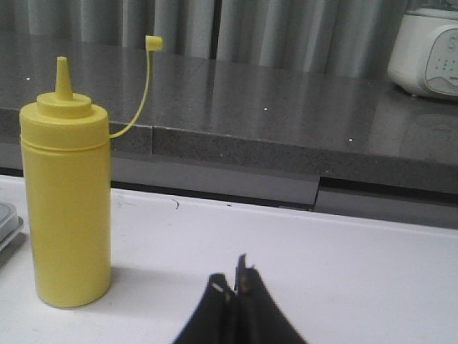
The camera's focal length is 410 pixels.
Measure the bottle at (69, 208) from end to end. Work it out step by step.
True span ≈ 20.1 cm
Endpoints: (59, 57), (77, 306)
Span in pixels = √((77 - 59)² + (306 - 57)²) = 250 px
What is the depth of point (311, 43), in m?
1.067
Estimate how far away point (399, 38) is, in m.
0.876
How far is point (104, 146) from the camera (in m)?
0.311
